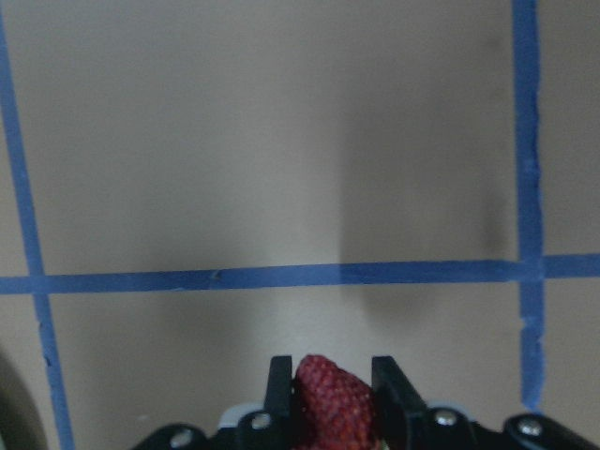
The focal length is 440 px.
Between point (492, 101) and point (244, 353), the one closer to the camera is point (492, 101).
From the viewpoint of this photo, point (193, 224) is 20.5 centimeters away.
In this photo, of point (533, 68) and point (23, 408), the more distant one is point (23, 408).
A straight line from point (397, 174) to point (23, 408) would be 23.7 centimeters long.
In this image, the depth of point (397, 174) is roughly 18.5 centimeters.
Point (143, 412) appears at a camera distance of 22.6 centimeters.
